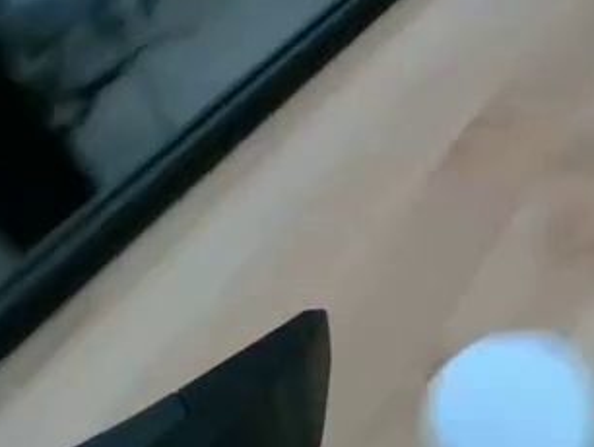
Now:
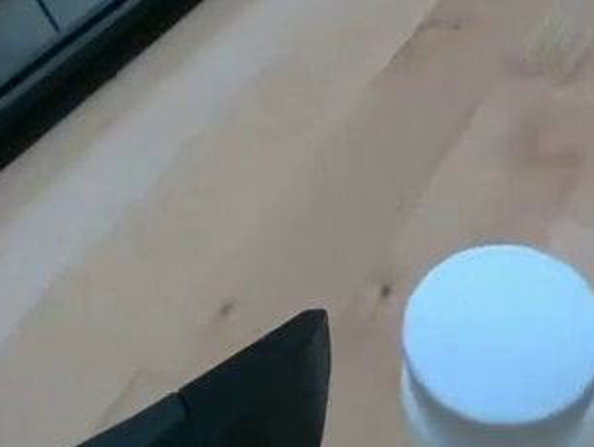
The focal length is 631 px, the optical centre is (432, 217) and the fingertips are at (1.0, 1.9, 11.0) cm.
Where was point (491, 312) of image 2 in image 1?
[502, 394]
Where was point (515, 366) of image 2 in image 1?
[522, 437]
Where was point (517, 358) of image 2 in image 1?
[524, 431]
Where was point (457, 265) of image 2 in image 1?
[479, 350]
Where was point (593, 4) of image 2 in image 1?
out of view
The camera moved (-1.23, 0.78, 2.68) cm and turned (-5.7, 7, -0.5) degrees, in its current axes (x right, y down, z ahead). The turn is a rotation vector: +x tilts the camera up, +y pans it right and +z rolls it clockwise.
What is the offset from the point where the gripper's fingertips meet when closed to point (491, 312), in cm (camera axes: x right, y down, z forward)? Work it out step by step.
Same point in image 1: (502, 394)
Lens distortion: small
Without the rotation = (502, 394) rotated by (5.7, -7, 0.5) degrees = (423, 327)
Shift in x = 423 − 491 = -68 px
Pixels from centre = 423 − 432 = -9 px
Depth = (focal length × move right − pixels from centre × move ahead) / shift = (631 × (-1.23) − (-9) × 2.68) / (-68) = (-776.13 − (-24.12)) / (-68) = -752.01 / (-68) = 11.1 cm
Right of the camera = (x − centre x) × depth / focal length = (491 − 432) × 11.1 / 631 = 1.0 cm
Down from the camera = (y − centre y) × depth / focal length = (312 − 217) × 11.1 / 631 = 1.7 cm
From the fingertips = (right, down, depth) − fingertips = (1.0, 1.7, 11.1) − (1.0, 1.9, 11.0) = (0.0, -0.2, 0.1) cm
Would the fingertips close on that exact spot? yes
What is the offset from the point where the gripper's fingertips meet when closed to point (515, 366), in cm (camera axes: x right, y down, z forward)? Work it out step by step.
Same point in image 1: (522, 437)
Lens distortion: small
Without the rotation = (522, 437) rotated by (5.7, -7, 0.5) degrees = (441, 367)
Shift in x = 441 − 515 = -74 px
Pixels from centre = 441 − 432 = 9 px
Depth = (focal length × move right − pixels from centre × move ahead) / shift = (631 × (-1.23) − 9 × 2.68) / (-74) = (-776.13 − 24.12) / (-74) = -800.25 / (-74) = 10.8 cm
Right of the camera = (x − centre x) × depth / focal length = (515 − 432) × 10.8 / 631 = 1.4 cm
Down from the camera = (y − centre y) × depth / focal length = (366 − 217) × 10.8 / 631 = 2.6 cm
From the fingertips = (right, down, depth) − fingertips = (1.4, 2.6, 10.8) − (1.0, 1.9, 11.0) = (0.4, 0.7, -0.2) cm
Would the fingertips close on that exact spot? yes
